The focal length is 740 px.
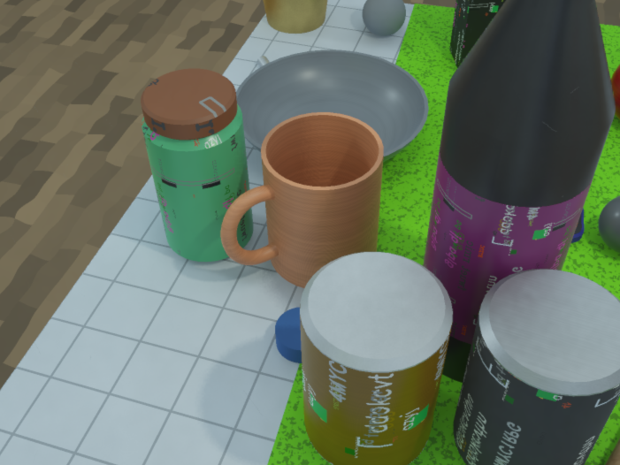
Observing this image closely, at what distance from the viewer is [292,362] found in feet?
1.52

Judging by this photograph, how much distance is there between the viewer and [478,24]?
65.0 centimetres

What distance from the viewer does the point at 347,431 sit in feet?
1.24

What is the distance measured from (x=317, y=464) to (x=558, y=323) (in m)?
0.16

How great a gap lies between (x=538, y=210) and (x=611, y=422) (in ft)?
0.54

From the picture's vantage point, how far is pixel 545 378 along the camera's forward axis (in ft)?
1.07

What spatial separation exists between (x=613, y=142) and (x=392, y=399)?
37.0 cm

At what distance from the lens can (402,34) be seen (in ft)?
2.42

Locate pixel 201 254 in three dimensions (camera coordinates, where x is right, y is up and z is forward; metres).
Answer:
(-0.076, -0.015, 0.512)

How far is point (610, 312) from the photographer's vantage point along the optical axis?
349mm

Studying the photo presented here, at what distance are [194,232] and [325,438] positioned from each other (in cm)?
17.4

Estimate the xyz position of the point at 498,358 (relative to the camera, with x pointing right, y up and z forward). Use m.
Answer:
(0.086, -0.057, 0.336)

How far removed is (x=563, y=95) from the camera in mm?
309

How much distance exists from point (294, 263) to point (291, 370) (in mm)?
73

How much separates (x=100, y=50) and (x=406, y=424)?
197.1 centimetres

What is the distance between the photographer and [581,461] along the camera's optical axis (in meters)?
0.38

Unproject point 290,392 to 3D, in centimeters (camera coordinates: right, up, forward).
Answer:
(-1.2, -9.8, 44.8)

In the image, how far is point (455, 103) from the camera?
0.34m
